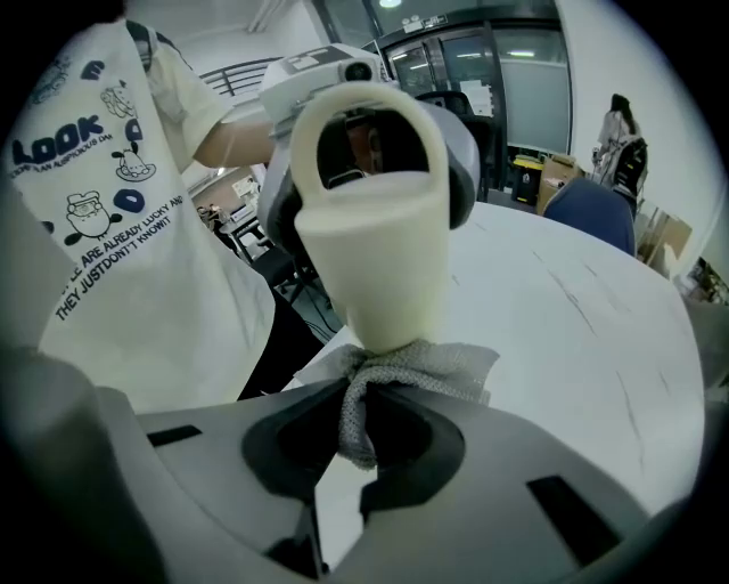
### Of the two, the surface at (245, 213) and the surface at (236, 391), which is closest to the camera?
the surface at (236, 391)

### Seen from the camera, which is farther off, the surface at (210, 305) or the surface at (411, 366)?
the surface at (210, 305)

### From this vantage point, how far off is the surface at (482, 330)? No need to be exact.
7 inches

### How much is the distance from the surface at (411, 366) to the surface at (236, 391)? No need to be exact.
8 inches

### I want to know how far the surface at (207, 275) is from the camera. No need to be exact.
6 inches

